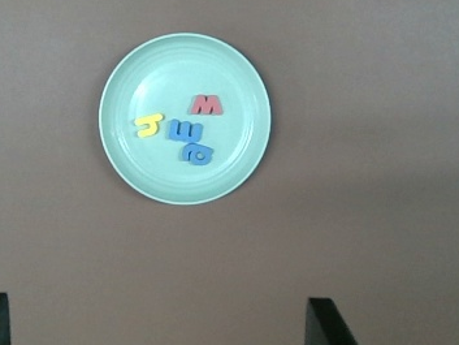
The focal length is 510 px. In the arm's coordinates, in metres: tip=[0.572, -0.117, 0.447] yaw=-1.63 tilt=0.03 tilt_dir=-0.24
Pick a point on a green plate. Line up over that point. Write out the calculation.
Green plate: pixel (146, 172)
Spot straight below the gripper: (180, 162)
Gap right in the picture ≈ -0.041 m
Gap up in the picture ≈ -0.010 m
Picture right, in the arm's axes = (cos(yaw), sin(yaw)) = (cos(-1.63), sin(-1.63)) = (-0.059, -0.998)
Picture up, in the arm's axes = (-sin(yaw), cos(yaw)) = (0.998, -0.059)
Move = gap right × picture right + gap up × picture up = -0.041 × (-0.059, -0.998) + (-0.010) × (0.998, -0.059) = (-0.008, 0.042) m
Target = tip + move = (0.572, -0.117) + (-0.008, 0.042) = (0.564, -0.075) m
Distance to move = √((-0.008)² + 0.042²) = 0.043 m
Lined up to begin with (within 0.02 m)? 0.043 ≥ 0.02, so no
